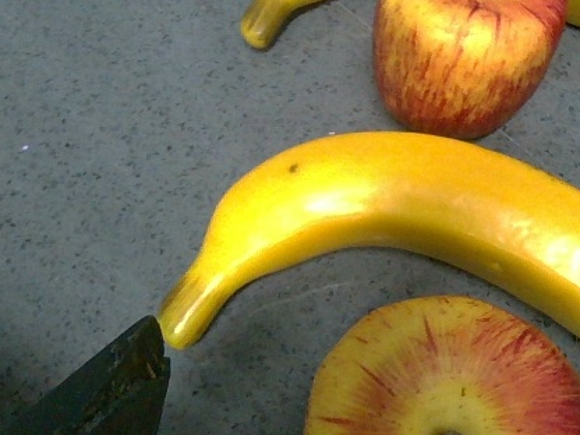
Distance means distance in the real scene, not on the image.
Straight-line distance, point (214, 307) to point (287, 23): 5.9 inches.
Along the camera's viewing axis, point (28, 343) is 8.2 inches out.
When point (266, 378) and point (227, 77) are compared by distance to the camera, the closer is point (266, 378).
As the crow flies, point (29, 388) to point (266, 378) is 3.2 inches.
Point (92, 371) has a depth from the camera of 3.2 inches.
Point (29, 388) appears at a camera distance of 7.8 inches.
